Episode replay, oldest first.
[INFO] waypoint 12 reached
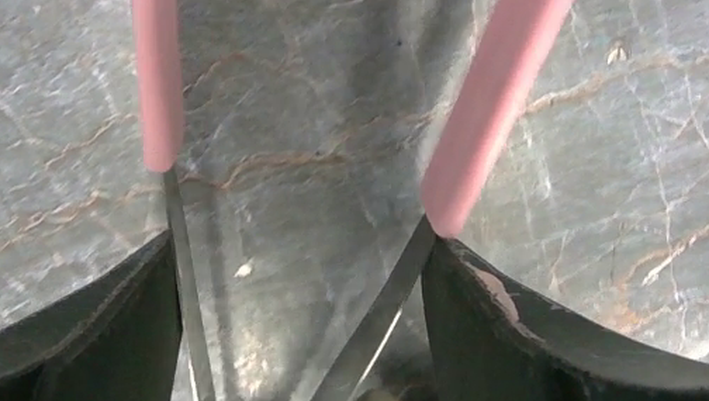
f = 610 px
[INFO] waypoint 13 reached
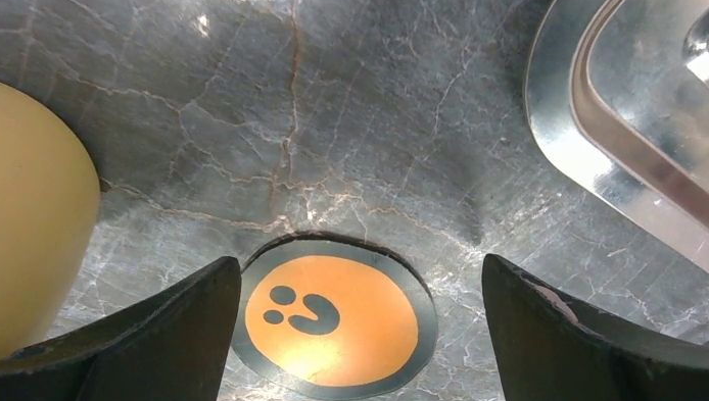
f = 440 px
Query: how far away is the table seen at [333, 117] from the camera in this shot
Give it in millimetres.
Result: 130 mm
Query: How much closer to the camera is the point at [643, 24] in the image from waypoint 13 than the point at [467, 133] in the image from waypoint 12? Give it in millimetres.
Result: 32 mm
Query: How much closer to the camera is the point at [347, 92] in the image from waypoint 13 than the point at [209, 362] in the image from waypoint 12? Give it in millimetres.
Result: 51 mm
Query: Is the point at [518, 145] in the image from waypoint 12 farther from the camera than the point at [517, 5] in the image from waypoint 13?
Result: Yep
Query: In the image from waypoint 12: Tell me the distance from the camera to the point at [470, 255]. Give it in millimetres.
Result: 128 mm
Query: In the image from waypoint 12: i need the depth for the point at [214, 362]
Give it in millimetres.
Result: 177 mm
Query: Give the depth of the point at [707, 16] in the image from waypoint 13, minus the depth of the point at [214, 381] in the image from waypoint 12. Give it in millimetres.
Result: -66 mm
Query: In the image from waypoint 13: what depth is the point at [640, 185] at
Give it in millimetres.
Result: 132 mm
